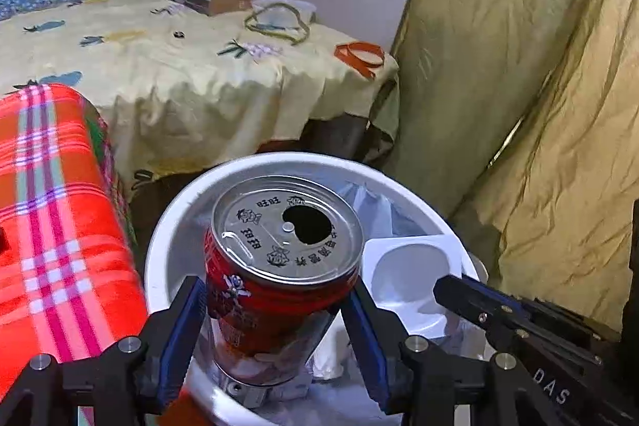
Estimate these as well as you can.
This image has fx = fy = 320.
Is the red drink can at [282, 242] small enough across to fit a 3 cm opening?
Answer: No.
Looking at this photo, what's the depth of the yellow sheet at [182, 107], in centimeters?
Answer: 53.4
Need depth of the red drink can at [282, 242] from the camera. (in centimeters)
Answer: 9.2
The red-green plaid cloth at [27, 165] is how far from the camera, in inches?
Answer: 8.3
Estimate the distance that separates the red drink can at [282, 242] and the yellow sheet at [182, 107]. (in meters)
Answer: 0.506
